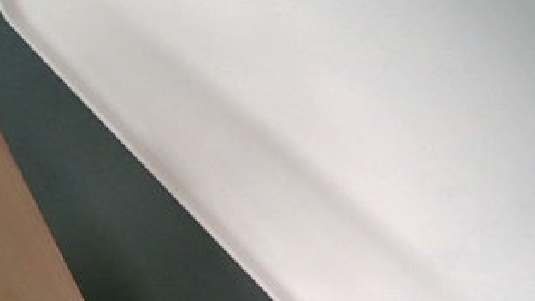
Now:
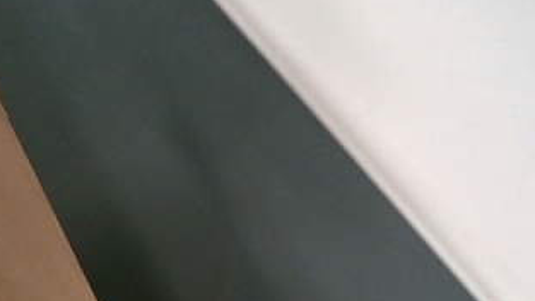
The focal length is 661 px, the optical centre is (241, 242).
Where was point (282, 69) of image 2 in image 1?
[145, 157]
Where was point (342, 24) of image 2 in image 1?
[192, 118]
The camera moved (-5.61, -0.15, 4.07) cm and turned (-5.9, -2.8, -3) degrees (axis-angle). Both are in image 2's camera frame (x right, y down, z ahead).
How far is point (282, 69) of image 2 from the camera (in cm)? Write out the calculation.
Match in image 1: (145, 157)
Lens distortion: small
With the camera's turn undone = (145, 157) rotated by (5.9, 2.8, 3) degrees = (183, 83)
Disparity in x = 183 − 282 = -99 px
Pixels from centre = 183 − 241 = -58 px
Depth = (focal length × move right − pixels from centre × move ahead) ÷ disparity = (661 × (-5.61) − (-58) × 4.07) ÷ (-99) = (-3708.21 − (-236.06)) ÷ (-99) = -3472.15 ÷ (-99) = 35.1 cm
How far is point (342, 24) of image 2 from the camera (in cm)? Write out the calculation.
Match in image 1: (192, 118)
Lens distortion: small
With the camera's turn undone = (192, 118) rotated by (5.9, 2.8, 3) degrees = (232, 45)
Disparity in x = 232 − 342 = -110 px
Pixels from centre = 232 − 241 = -9 px
Depth = (focal length × move right − pixels from centre × move ahead) ÷ disparity = (661 × (-5.61) − (-9) × 4.07) ÷ (-110) = (-3708.21 − (-36.63)) ÷ (-110) = -3671.58 ÷ (-110) = 33.4 cm
